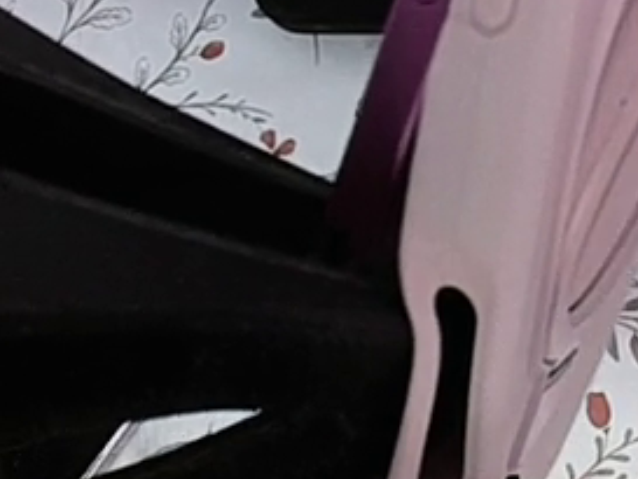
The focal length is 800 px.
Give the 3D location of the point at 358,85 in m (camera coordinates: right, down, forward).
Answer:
(0.011, -0.043, 0.218)

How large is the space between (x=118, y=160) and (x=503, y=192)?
31 millimetres

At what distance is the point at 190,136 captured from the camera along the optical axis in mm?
68

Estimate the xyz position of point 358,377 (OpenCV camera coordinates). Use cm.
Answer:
(0.3, 1.1, 6.4)

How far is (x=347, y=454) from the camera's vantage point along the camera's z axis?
7.6 centimetres

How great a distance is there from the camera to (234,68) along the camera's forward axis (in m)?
0.23

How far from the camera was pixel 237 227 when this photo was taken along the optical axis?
0.07 m

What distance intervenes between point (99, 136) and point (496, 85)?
32mm

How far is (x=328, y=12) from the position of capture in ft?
0.69

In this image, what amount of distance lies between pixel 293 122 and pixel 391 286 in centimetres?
16.8

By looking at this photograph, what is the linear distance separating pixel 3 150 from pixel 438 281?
1.36 inches

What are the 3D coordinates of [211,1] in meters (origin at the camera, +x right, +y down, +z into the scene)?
(-0.034, -0.072, 0.238)

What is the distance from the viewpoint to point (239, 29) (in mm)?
233

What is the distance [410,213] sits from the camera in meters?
0.06

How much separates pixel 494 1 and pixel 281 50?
181 mm

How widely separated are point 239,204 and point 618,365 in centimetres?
14.7

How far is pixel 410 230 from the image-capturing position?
0.06m

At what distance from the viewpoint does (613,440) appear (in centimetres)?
18.8
